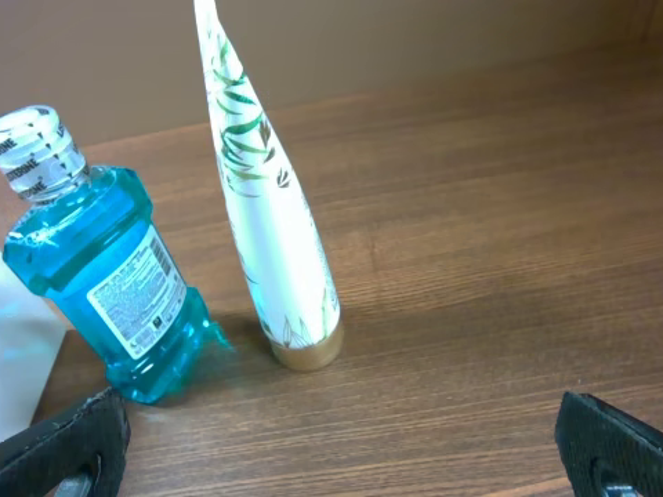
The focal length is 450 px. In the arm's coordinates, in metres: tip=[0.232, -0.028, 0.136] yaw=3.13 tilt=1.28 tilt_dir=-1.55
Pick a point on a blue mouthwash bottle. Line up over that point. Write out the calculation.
Blue mouthwash bottle: pixel (102, 262)
Spot straight below the gripper: below the image
Gap right in the image: about -0.131 m
Gap up in the image: about 0.111 m
Image right, in the arm's axes = (cos(yaw), sin(yaw)) = (cos(3.13), sin(3.13)) = (-1.000, 0.012)
Image up, in the arm's axes = (-sin(yaw), cos(yaw)) = (-0.012, -1.000)
Move = gap right * image right + gap up * image up = -0.131 * (-1.000, 0.012) + 0.111 * (-0.012, -1.000) = (0.130, -0.113) m
Target = tip + move = (0.232, -0.028) + (0.130, -0.113) = (0.362, -0.141) m
Distance to move = sqrt(0.130^2 + (-0.113)^2) = 0.172 m
Already lined up (within 0.02 m)? 0.172 >= 0.02, so no
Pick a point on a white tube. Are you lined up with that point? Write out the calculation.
White tube: pixel (261, 207)
Spot straight below the gripper: below the image
Gap right in the image: about -0.046 m
Gap up in the image: about 0.117 m
Image right, in the arm's axes = (cos(yaw), sin(yaw)) = (cos(3.13), sin(3.13)) = (-1.000, 0.012)
Image up, in the arm's axes = (-sin(yaw), cos(yaw)) = (-0.012, -1.000)
Move = gap right * image right + gap up * image up = -0.046 * (-1.000, 0.012) + 0.117 * (-0.012, -1.000) = (0.045, -0.118) m
Target = tip + move = (0.232, -0.028) + (0.045, -0.118) = (0.277, -0.146) m
Distance to move = sqrt(0.045^2 + (-0.118)^2) = 0.126 m
Lined up (within 0.02 m)? 0.126 >= 0.02, so no
